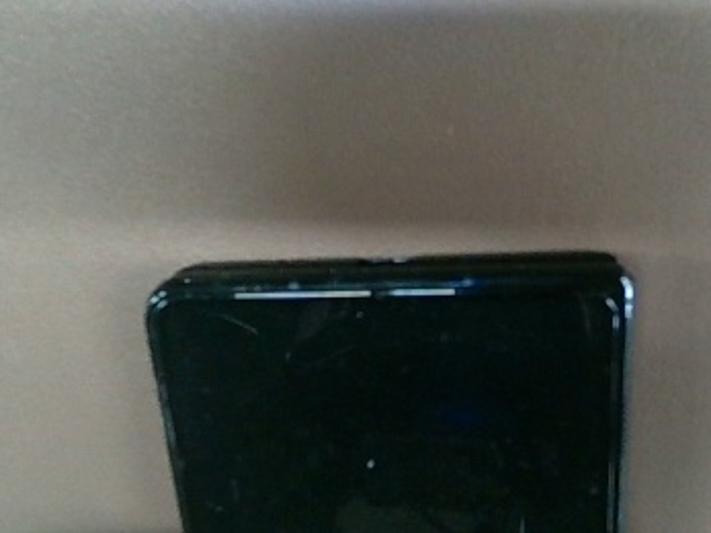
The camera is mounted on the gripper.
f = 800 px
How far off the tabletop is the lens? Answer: approximately 11.5 centimetres
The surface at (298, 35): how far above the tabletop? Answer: approximately 0.0 centimetres
